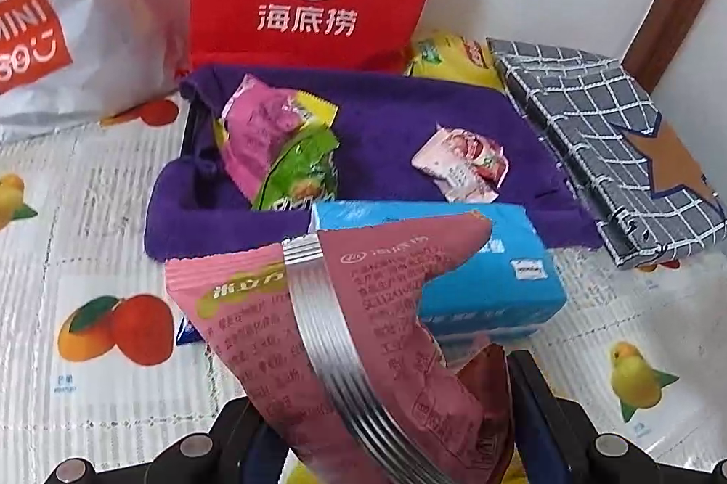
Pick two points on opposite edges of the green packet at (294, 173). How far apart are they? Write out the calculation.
Real span ≈ 5.1 cm
Edges: (294, 207), (296, 133)
Apparent span = √((296 − 294)² + (207 − 133)²) = 74 px
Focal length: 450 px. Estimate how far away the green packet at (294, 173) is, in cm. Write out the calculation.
Depth = focal length × real span ÷ apparent span = 450 × 5.1 ÷ 74 = 31.0 cm
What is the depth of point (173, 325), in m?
0.25
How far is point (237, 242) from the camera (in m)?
0.28
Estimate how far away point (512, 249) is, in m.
0.29
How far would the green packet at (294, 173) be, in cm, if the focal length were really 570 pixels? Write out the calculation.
Depth = focal length × real span ÷ apparent span = 570 × 5.1 ÷ 74 = 39.3 cm
